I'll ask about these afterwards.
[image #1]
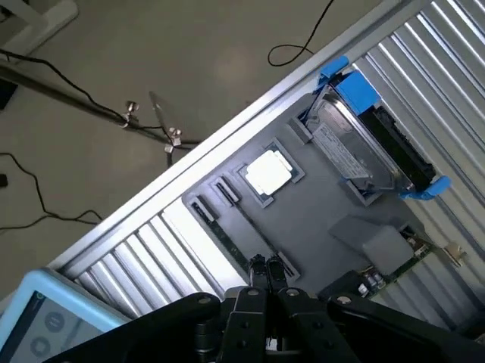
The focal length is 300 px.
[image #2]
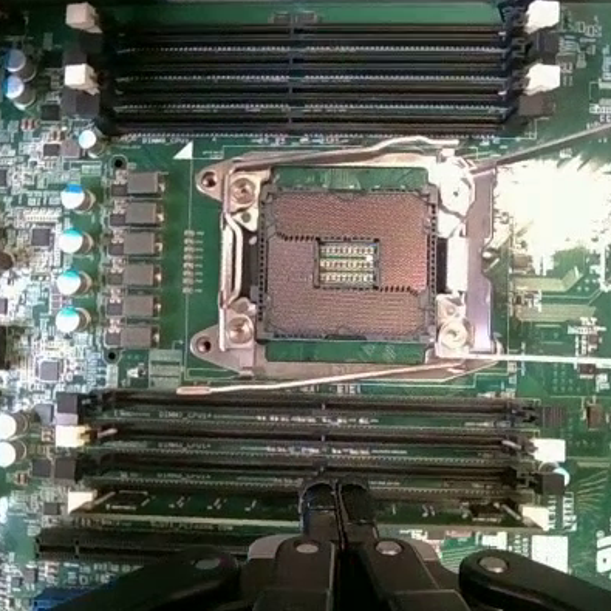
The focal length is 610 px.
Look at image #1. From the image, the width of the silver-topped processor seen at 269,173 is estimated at 5 centimetres.
